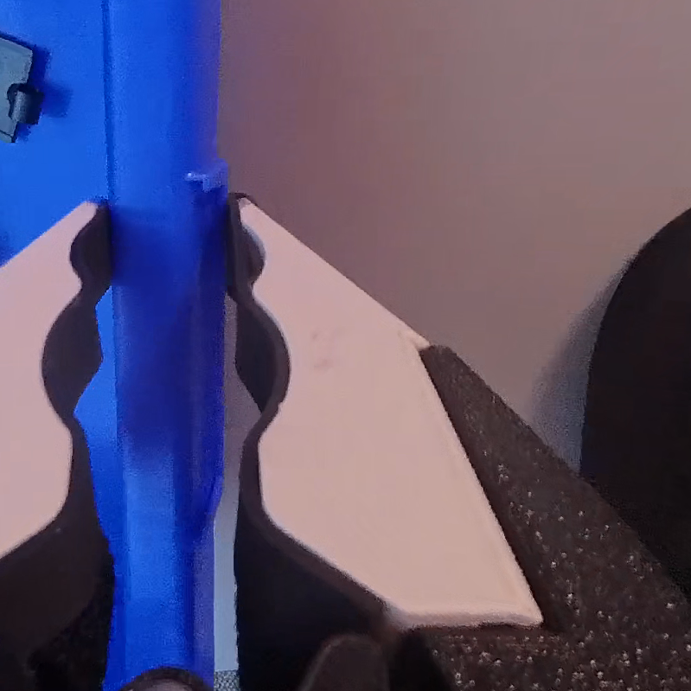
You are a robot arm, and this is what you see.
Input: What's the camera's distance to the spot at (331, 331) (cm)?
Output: 10.2 cm
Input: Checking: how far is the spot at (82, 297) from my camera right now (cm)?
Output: 9.9 cm
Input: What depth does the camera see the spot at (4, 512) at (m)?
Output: 0.068 m
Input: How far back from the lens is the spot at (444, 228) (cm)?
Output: 19.0 cm
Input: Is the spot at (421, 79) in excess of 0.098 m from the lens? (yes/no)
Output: yes
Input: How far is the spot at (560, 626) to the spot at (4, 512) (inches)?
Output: 2.1 in
